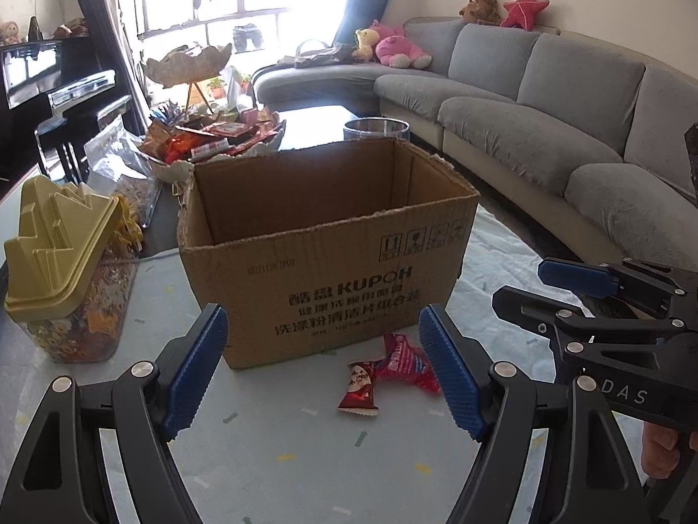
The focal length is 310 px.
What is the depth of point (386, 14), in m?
2.35
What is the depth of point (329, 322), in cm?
25.4
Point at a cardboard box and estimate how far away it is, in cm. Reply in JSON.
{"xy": [320, 248], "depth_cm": 20.5}
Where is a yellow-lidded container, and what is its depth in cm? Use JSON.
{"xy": [68, 285], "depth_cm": 21.8}
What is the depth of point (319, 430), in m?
0.22
